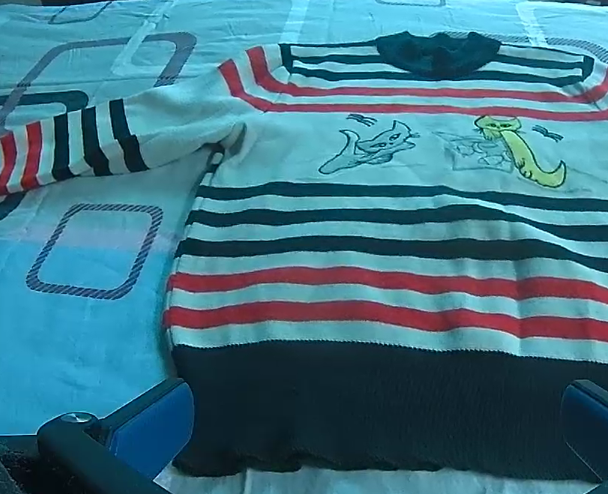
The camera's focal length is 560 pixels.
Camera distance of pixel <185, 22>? ~31.3 in
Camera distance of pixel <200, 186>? ~20.3 in
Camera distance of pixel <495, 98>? ~22.8 in
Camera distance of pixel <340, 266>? ~17.0 in
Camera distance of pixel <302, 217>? ~18.6 in
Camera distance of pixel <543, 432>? ~12.7 in
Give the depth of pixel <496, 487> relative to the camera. ~11.9 in
